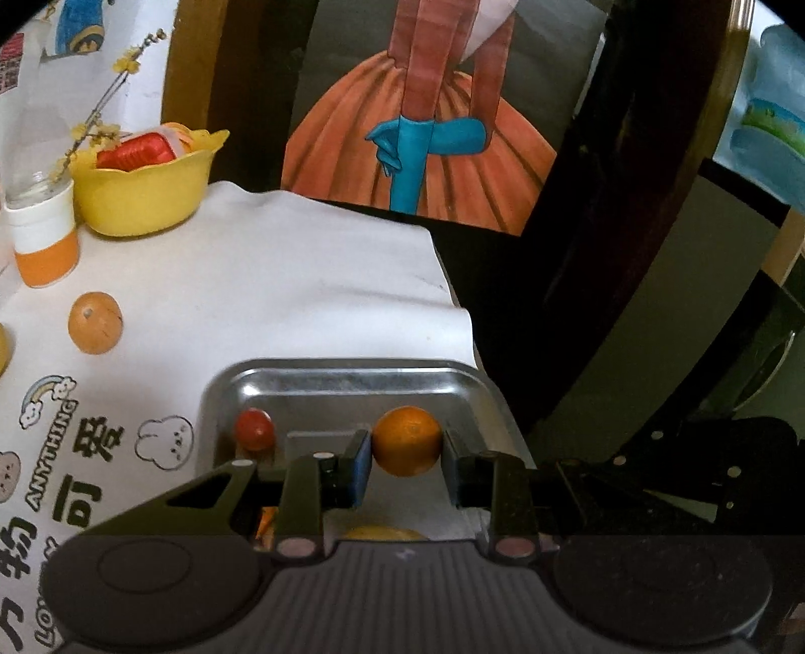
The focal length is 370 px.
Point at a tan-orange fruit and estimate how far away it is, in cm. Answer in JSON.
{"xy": [406, 439], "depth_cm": 15.2}
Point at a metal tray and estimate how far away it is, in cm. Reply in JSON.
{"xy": [317, 403], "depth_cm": 24.5}
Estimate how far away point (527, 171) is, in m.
0.77
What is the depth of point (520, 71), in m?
0.60
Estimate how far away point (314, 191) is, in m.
0.73
